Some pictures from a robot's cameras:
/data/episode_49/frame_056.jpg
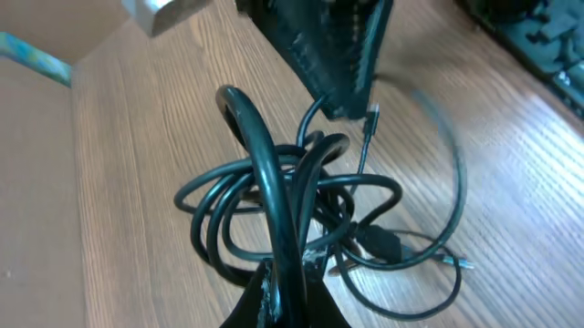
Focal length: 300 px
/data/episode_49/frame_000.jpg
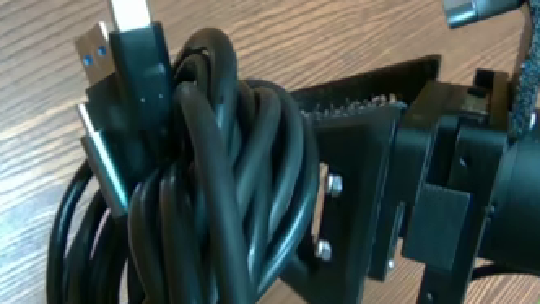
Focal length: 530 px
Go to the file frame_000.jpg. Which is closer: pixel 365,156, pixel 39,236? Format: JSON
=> {"result": "pixel 365,156"}
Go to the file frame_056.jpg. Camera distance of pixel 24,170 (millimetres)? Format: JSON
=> {"result_mm": 543}
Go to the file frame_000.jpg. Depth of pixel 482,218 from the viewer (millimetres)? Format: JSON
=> {"result_mm": 152}
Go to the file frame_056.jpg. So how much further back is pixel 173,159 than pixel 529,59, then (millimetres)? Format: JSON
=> {"result_mm": 209}
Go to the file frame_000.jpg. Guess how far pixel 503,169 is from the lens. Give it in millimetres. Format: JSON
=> {"result_mm": 167}
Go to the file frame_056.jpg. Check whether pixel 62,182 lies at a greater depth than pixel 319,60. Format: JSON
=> {"result": true}
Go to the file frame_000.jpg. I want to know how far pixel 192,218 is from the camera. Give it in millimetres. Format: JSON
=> {"result_mm": 86}
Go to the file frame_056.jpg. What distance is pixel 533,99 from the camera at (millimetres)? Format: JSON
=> {"result_mm": 316}
